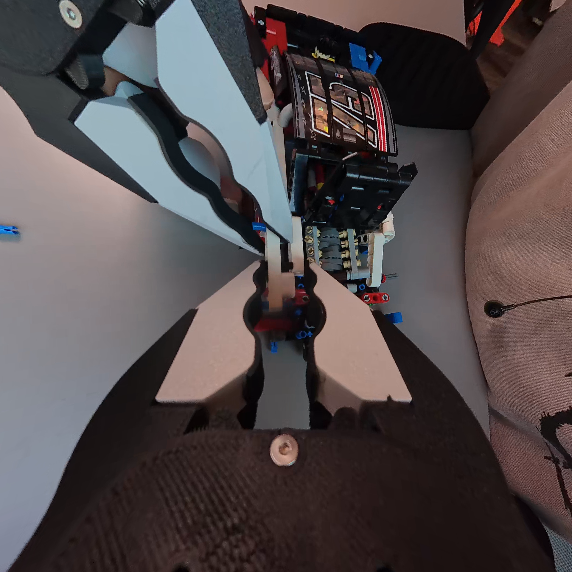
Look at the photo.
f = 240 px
From this vantage point, how far off is the surface at <352, 51>, in metres? Roughly is fine. Number only. 0.20
From this vantage point, how far off is the surface at <498, 94>, in metres? Roughly is fine. Number only. 0.26
From this vantage point, how far off is the surface at <254, 353>, in metres? Roughly is fine. Number only. 0.08
From this vantage point, how far off is the surface at <64, 131>, in metres? Roughly is fine. Number only. 0.10
From this vantage point, how far off is the surface at <129, 63>, in metres? Roughly is fine. Number only. 0.10
From this vantage point, how far off is the surface at <427, 232>, in metres? Roughly is fine. Number only. 0.25
I'd like to know the distance between the surface at <352, 51> and the surface at <498, 94>. (in metres) Roughly is fine. Number only. 0.18
